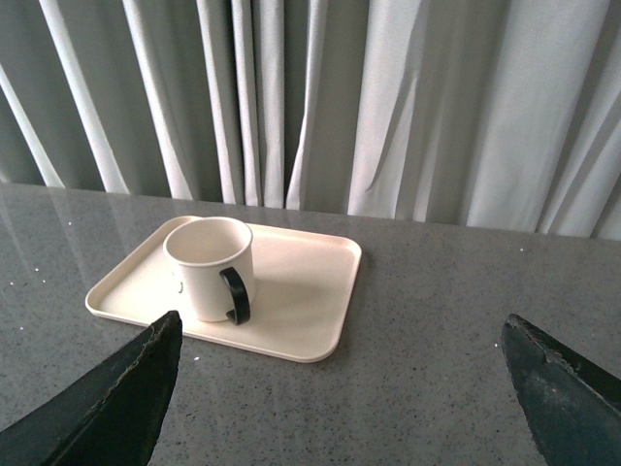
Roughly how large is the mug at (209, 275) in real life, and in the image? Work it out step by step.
True size ≈ 12.0 cm
Edge pixels: (206, 218), (212, 322)
Apparent size = sqrt((212 - 206)^2 + (322 - 218)^2) = 104 px
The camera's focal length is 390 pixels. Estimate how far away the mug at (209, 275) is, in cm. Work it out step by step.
Distance = focal length * true size / apparent size = 390 * 12.0 / 104 = 45.0 cm
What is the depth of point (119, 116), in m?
0.65
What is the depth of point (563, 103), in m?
0.47
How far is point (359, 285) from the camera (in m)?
0.49
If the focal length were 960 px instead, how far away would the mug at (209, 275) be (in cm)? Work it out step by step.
Distance = focal length * true size / apparent size = 960 * 12.0 / 104 = 110.8 cm
